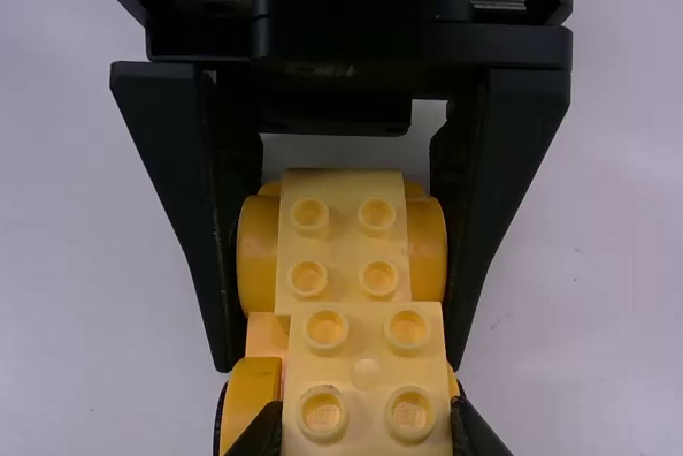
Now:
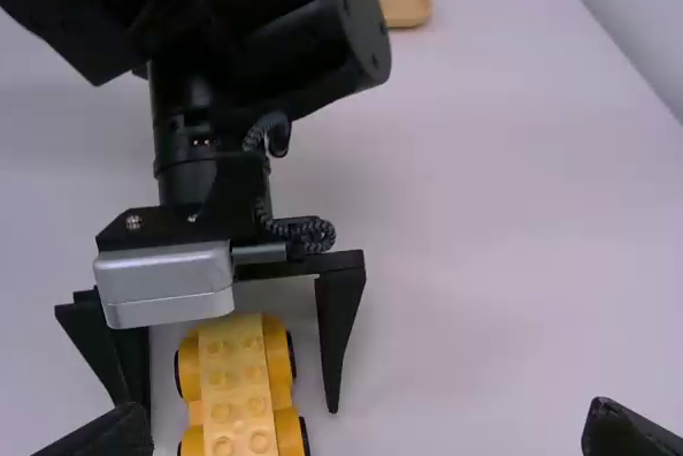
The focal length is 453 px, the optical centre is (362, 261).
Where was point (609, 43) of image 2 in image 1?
out of view
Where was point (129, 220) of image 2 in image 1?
moved
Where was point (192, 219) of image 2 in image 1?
moved
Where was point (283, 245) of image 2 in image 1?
moved
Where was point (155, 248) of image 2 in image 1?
moved
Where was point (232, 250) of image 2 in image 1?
moved
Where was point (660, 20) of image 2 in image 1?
out of view
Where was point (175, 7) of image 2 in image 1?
moved
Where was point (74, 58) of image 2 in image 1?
moved
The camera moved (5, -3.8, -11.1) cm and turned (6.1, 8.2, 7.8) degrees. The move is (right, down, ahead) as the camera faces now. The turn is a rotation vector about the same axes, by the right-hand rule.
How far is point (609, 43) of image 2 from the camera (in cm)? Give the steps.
Same point in image 1: out of view, so can't triangulate
Depth by eye ≈ 48.4 cm
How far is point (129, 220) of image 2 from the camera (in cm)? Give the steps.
Same point in image 1: it moved, so can't triangulate
Depth by eye ≈ 17.1 cm
